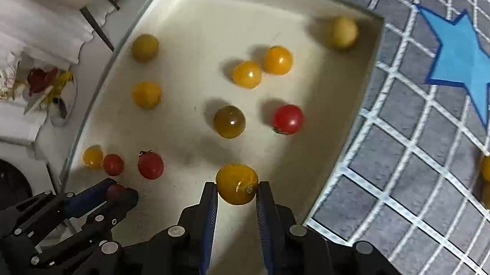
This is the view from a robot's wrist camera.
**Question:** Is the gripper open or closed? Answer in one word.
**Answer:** Open

**Question:** How wide must the gripper open to fit around the yellow tomato at (237,183)?
**Answer:** 2.2cm.

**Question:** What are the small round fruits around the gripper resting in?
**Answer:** They are resting in a shallow cream-coloured tray.

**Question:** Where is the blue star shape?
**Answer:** The blue star is on the grey surface with a pattern of crossing white lines.

